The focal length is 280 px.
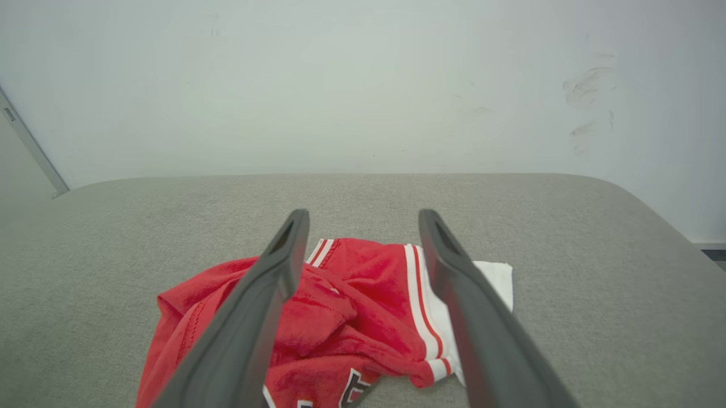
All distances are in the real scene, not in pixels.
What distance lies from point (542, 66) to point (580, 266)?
410mm

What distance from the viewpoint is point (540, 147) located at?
58.4 cm

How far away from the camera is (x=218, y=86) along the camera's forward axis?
0.61 meters

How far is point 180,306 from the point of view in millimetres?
184

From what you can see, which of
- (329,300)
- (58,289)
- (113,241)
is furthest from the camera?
(113,241)

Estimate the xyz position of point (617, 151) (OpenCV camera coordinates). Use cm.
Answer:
(54.3, -10.5, 56.5)

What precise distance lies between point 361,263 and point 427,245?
0.607ft

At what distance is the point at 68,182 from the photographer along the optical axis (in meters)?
0.84

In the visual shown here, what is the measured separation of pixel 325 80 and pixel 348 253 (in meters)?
0.42

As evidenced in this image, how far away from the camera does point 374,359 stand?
18.5cm

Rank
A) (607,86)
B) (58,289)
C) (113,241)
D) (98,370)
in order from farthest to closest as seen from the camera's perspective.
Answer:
(607,86) → (113,241) → (58,289) → (98,370)

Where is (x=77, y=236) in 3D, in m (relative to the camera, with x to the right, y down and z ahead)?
(-0.420, 0.052, 0.390)

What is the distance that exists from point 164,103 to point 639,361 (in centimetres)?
89.8

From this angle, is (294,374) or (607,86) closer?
(294,374)

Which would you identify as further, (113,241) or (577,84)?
(577,84)

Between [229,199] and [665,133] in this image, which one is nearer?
[229,199]

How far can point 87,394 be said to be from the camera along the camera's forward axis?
212 mm

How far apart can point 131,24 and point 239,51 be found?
24.8 cm

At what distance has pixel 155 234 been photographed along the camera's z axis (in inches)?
14.76

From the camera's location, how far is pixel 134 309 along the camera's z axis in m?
0.27

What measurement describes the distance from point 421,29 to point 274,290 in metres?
0.57

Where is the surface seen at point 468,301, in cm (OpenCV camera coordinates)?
(2.8, 2.6, 7.2)

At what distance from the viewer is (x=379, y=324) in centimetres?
20.2
